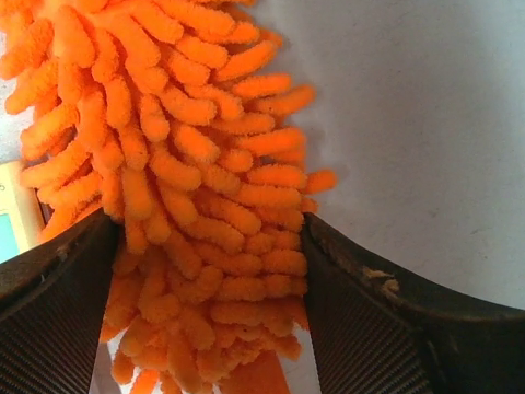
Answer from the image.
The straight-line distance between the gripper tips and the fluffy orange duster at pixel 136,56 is 0.059 m.
